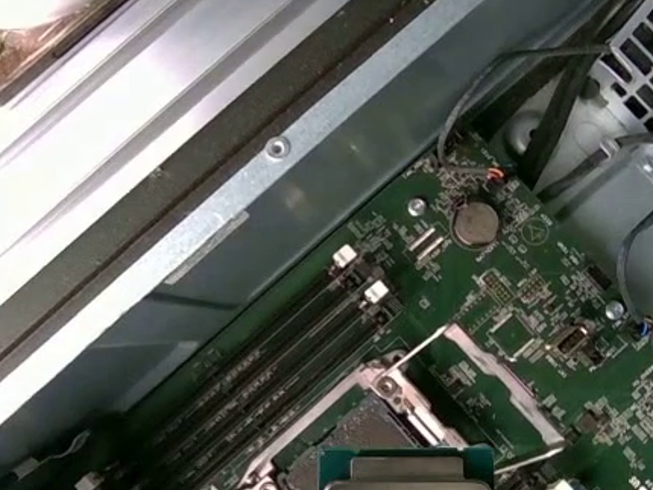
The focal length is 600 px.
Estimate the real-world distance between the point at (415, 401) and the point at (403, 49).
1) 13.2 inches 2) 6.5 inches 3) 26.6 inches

2) 6.5 inches

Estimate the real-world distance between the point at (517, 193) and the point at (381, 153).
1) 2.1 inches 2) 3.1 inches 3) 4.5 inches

2) 3.1 inches

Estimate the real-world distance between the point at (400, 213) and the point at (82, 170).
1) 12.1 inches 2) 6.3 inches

2) 6.3 inches

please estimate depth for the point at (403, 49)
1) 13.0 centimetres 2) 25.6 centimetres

1) 13.0 centimetres

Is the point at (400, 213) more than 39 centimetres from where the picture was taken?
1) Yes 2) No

2) No

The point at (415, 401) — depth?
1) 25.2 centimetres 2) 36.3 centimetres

1) 25.2 centimetres

